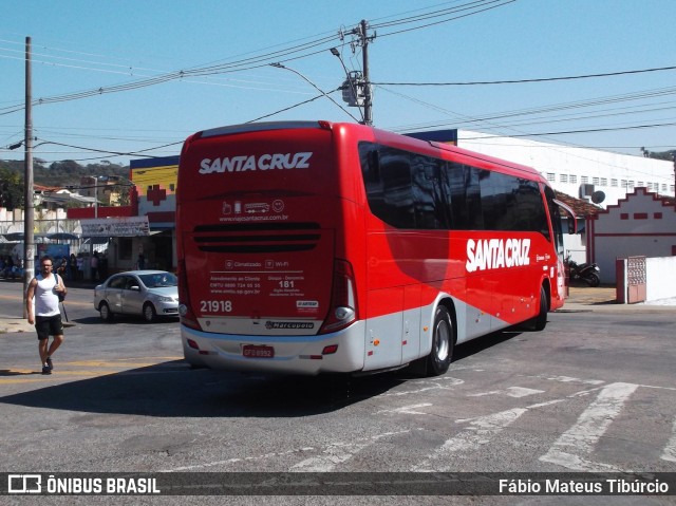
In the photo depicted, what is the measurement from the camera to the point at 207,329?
31.9 ft

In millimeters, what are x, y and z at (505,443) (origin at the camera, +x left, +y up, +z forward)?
(-1608, -1827, 7383)

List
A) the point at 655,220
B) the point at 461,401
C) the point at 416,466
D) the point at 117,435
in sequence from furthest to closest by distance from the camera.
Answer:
the point at 655,220 → the point at 461,401 → the point at 117,435 → the point at 416,466

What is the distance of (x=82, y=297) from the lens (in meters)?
35.1

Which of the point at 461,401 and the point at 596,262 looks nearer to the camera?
the point at 461,401

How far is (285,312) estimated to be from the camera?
915 cm

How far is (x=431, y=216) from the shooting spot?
1109cm

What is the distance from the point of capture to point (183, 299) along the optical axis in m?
10.1

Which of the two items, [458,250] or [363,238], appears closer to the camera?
[363,238]

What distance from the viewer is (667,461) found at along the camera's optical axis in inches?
267

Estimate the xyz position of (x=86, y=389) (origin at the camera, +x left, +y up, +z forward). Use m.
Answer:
(3.51, -1.90, 10.70)

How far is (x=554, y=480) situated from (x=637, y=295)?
70.9ft

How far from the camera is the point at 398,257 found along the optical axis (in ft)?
32.7

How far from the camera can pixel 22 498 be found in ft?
19.3

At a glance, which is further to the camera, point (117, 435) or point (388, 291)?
point (388, 291)

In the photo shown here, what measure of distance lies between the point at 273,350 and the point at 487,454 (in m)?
3.14

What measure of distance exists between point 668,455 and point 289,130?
5.40 m

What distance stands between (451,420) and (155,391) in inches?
169

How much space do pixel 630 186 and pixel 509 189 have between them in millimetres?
52563

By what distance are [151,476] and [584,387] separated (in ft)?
20.7

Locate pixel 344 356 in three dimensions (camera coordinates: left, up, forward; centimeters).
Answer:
(-8, -120, 888)

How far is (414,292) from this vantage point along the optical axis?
1037 centimetres

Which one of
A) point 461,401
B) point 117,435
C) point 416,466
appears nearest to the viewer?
point 416,466
